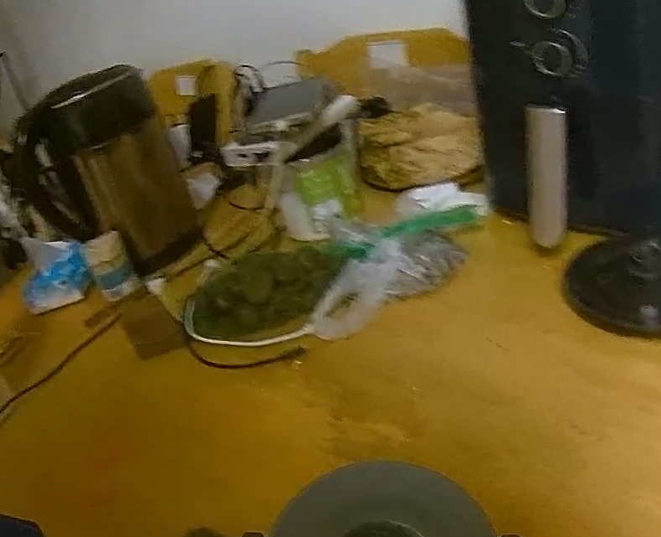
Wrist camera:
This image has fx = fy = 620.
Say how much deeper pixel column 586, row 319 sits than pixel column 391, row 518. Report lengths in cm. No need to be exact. approx. 34 centimetres
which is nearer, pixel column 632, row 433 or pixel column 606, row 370 pixel column 632, row 433
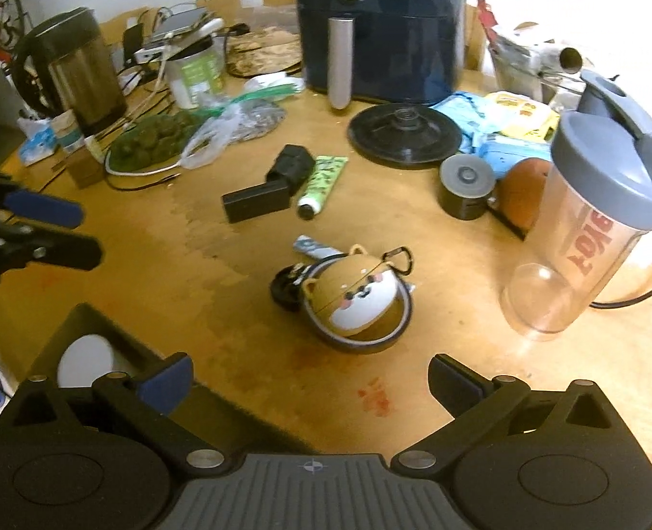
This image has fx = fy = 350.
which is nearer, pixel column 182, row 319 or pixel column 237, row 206 pixel column 182, row 319
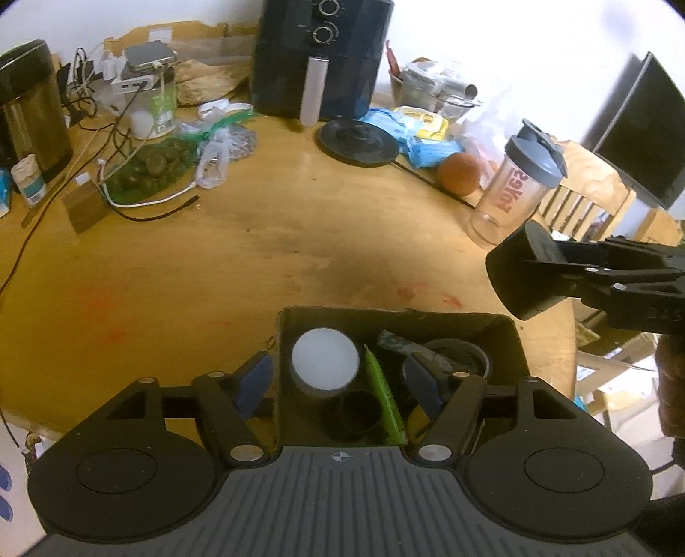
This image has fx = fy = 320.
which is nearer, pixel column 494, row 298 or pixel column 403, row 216 pixel column 494, row 298
